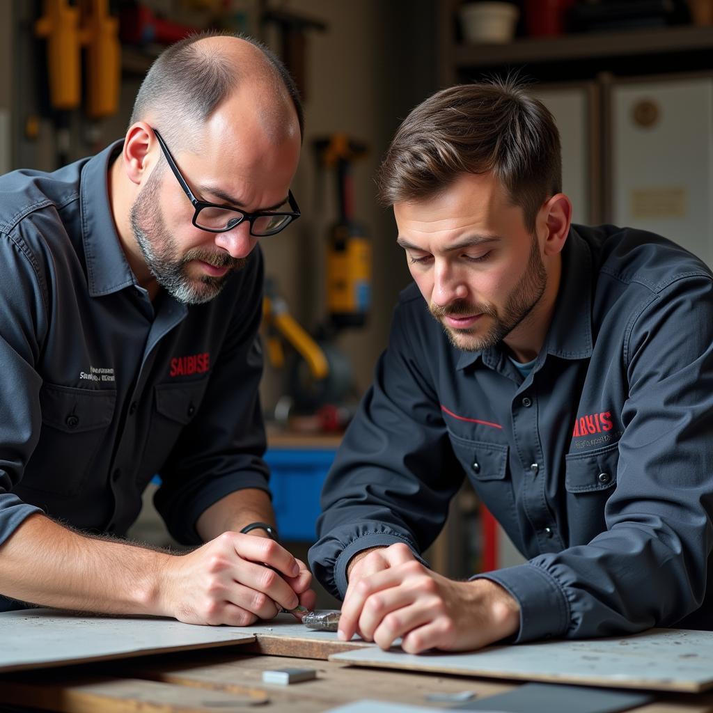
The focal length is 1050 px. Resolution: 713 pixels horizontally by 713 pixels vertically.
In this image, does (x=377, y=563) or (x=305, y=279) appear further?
(x=305, y=279)

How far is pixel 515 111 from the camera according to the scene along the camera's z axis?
60.3 inches

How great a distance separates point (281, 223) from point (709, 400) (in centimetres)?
71

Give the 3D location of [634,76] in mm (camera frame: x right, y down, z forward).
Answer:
(1096, -1104, 4152)

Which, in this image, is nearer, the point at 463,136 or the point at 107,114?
the point at 463,136

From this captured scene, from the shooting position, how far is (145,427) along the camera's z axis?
1.72 meters

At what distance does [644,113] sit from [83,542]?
302 centimetres

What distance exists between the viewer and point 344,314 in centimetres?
429

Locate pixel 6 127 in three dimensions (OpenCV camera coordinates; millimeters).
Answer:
(-992, -648, 2986)

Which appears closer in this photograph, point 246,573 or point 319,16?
point 246,573

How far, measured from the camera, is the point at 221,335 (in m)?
1.84

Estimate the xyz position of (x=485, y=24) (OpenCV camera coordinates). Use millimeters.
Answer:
(477, -1226, 3895)

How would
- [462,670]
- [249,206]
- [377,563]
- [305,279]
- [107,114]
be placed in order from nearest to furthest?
1. [462,670]
2. [377,563]
3. [249,206]
4. [107,114]
5. [305,279]

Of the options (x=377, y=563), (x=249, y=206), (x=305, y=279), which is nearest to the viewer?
(x=377, y=563)

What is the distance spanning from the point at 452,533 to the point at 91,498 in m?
2.33

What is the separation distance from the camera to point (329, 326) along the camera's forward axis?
436cm

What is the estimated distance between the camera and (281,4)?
13.4 ft

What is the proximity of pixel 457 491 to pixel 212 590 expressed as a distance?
590mm

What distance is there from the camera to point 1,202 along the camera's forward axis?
4.96ft

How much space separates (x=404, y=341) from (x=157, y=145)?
1.66 feet

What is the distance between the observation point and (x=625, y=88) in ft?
12.5

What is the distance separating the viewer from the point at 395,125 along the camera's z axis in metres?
4.98

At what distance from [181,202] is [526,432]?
616 mm
